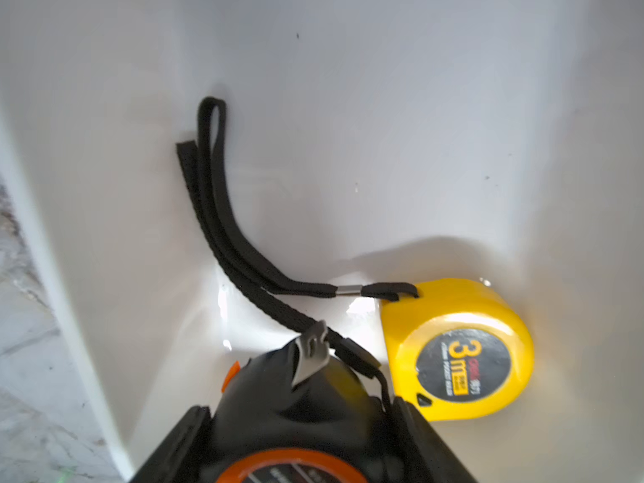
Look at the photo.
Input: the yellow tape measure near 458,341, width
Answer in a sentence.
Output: The real-world width of the yellow tape measure near 458,341 is close to 5.3cm.
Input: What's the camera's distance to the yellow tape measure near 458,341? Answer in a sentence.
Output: The yellow tape measure near 458,341 lies at roughly 10.9cm from the camera.
